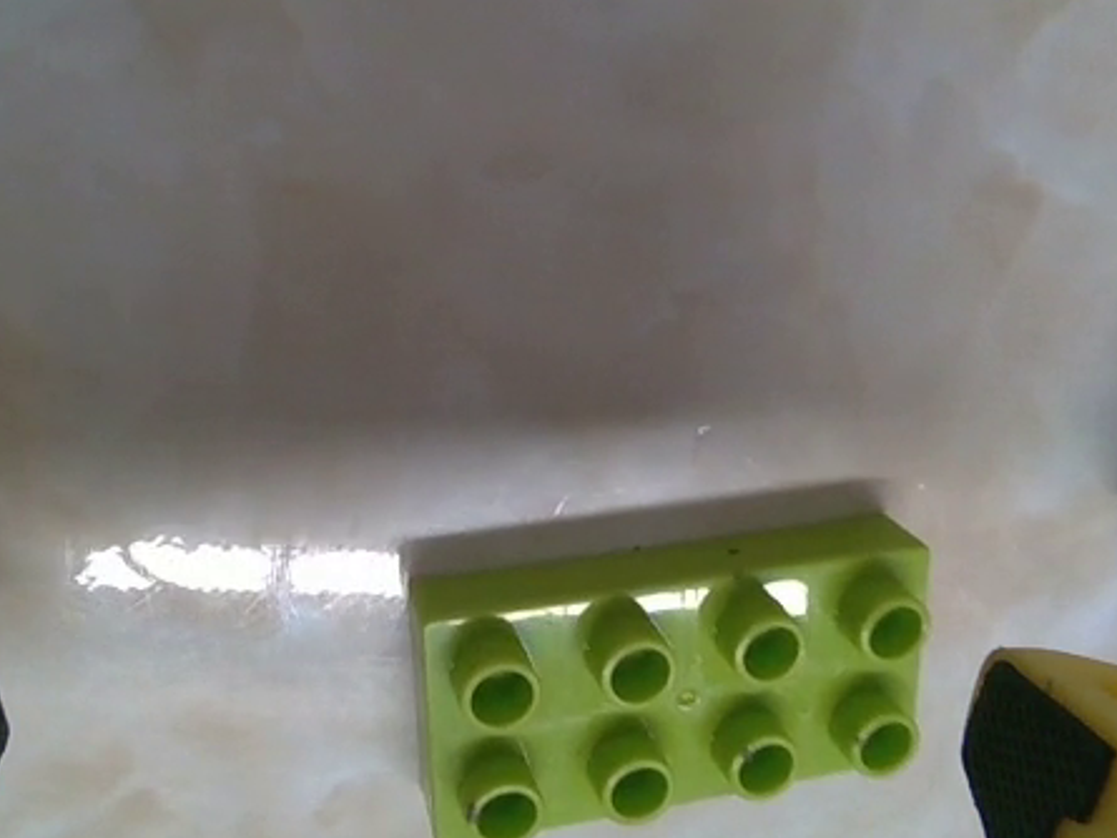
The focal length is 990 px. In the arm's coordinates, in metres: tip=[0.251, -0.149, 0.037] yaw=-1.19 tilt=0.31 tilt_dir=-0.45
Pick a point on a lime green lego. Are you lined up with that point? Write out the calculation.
Lime green lego: at (676, 676)
Spot straight below the gripper: (444, 608)
Gap right in the picture ≈ 0.026 m
Gap up in the picture ≈ -0.008 m
Picture right, in the arm's axes = (cos(yaw), sin(yaw)) = (cos(-1.19), sin(-1.19)) = (0.372, -0.928)
Picture up, in the arm's axes = (-sin(yaw), cos(yaw)) = (0.928, 0.372)
Move = gap right × picture right + gap up × picture up = 0.026 × (0.372, -0.928) + (-0.008) × (0.928, 0.372) = (0.002, -0.027) m
Target = tip + move = (0.251, -0.149) + (0.002, -0.027) = (0.253, -0.176) m
Distance to move = √(0.002² + (-0.027)²) = 0.027 m
Lined up (within 0.02 m)? 0.027 ≥ 0.02, so no
